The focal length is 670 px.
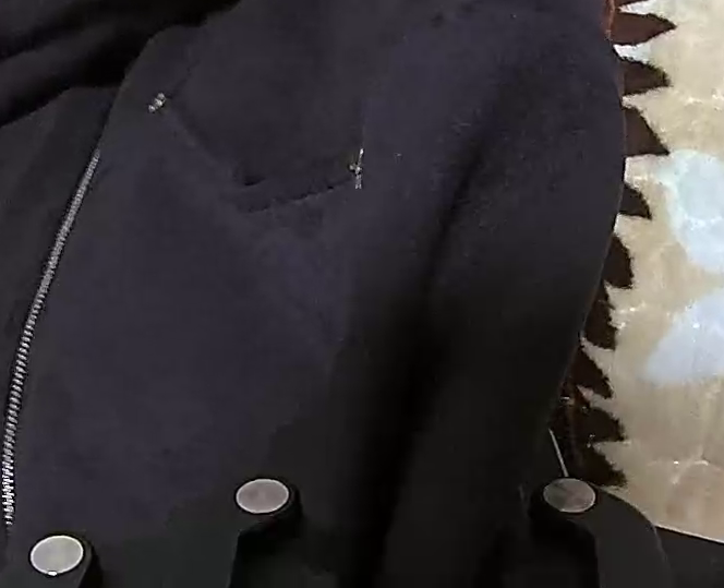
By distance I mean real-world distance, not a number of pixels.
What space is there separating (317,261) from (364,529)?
0.364 ft

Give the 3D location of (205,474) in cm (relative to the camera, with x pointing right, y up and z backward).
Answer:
(-4.3, -5.1, -17.9)

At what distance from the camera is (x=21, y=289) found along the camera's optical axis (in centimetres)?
25.1

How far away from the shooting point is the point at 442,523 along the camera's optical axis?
0.274 feet

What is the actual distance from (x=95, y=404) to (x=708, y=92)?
21.1cm

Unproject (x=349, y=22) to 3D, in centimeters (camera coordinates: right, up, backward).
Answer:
(-0.5, 9.3, -21.9)

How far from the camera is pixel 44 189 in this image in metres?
0.282

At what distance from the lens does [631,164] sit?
17.0 cm

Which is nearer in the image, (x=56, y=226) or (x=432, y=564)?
(x=432, y=564)

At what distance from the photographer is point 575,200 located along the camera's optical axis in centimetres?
9.4

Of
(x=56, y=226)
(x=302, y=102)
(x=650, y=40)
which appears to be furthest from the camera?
(x=56, y=226)

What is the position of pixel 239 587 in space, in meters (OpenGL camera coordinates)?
(-0.014, -0.035, -0.072)

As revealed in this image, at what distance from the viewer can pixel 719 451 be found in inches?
5.74

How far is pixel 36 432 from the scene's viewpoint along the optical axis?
212 mm

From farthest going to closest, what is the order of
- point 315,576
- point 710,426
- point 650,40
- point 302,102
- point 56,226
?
1. point 56,226
2. point 302,102
3. point 650,40
4. point 710,426
5. point 315,576

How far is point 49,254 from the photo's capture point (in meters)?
0.254

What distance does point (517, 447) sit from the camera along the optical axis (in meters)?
0.087

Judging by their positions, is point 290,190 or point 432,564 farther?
point 290,190

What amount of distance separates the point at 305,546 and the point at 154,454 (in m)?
0.120

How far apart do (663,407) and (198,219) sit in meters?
0.151

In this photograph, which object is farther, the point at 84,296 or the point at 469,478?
the point at 84,296

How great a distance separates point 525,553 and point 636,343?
9.5 cm

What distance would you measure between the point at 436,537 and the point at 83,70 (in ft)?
1.036
